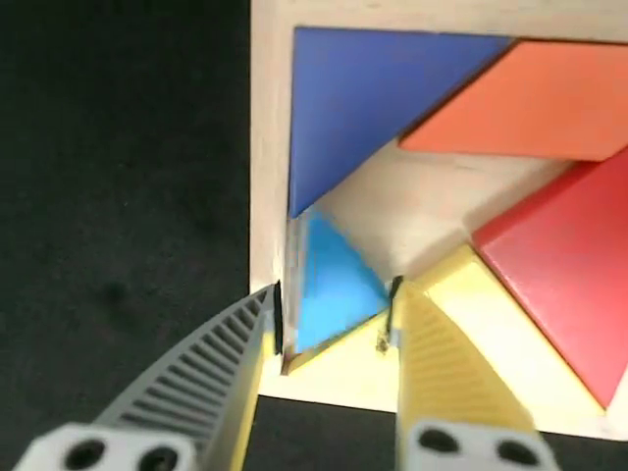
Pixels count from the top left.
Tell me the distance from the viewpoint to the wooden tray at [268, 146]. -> 117 mm
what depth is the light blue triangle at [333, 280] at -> 130 mm
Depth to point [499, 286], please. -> 122 mm
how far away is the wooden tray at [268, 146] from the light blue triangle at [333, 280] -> 43 mm
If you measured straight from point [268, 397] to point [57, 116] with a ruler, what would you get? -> 109 mm
